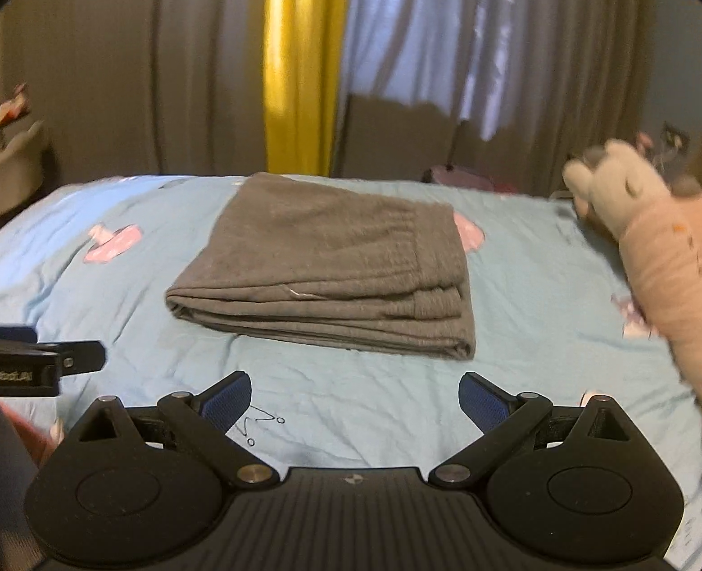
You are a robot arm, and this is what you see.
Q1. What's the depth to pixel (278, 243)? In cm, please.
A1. about 37.8cm

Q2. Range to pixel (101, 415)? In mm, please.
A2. about 68mm

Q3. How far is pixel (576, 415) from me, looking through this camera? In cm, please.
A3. about 7.6cm

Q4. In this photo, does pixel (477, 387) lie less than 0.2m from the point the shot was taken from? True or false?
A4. true

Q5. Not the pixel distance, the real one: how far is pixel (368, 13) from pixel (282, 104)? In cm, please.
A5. about 49.5cm

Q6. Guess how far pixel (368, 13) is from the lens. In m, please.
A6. about 0.941m

